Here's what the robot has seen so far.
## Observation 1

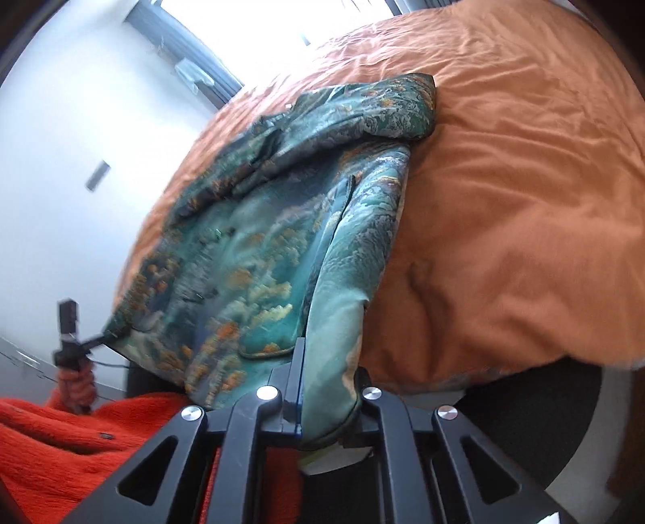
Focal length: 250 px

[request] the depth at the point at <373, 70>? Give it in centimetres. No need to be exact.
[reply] 41 cm.
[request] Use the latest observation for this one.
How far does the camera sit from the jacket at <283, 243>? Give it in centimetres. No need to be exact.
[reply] 25 cm.
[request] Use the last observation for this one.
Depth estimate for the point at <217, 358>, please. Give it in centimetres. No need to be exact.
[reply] 23 cm.
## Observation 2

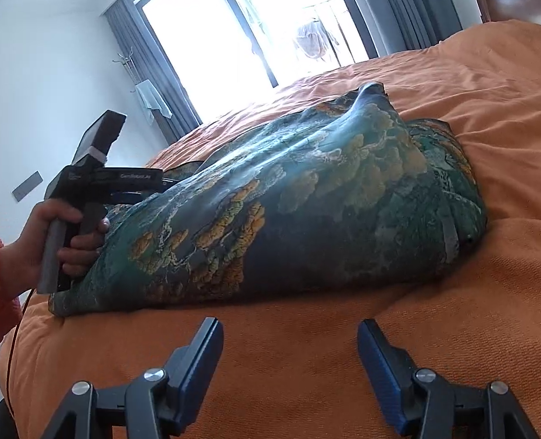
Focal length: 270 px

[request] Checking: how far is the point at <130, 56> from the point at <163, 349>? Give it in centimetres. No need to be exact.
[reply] 291 cm.
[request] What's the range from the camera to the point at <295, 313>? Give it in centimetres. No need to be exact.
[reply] 13 cm.
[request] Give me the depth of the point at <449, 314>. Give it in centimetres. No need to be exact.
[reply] 9 cm.
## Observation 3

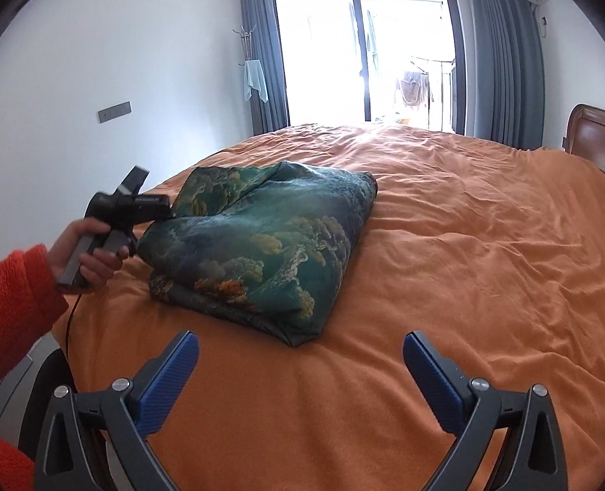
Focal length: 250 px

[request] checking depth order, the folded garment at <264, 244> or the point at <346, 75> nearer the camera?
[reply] The folded garment at <264, 244>.
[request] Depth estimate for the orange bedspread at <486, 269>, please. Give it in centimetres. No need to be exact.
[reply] 26 cm.
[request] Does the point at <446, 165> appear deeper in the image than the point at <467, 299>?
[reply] Yes.
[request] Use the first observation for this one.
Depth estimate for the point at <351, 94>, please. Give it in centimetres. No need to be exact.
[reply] 32 cm.
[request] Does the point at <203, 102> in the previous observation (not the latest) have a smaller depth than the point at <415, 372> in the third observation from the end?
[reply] No.
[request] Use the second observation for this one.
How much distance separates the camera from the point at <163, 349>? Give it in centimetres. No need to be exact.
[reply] 15 cm.
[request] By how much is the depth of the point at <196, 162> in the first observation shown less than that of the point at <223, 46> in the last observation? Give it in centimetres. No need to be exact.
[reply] 98 cm.
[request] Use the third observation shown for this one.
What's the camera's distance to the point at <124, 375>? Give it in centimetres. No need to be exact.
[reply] 17 cm.
